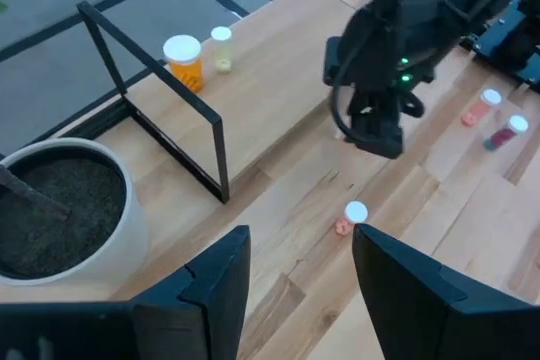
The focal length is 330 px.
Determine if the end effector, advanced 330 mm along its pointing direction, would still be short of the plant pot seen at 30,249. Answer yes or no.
No.
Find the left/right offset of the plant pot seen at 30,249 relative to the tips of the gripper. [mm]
218 mm to the left.
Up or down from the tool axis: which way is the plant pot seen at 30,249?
Down.
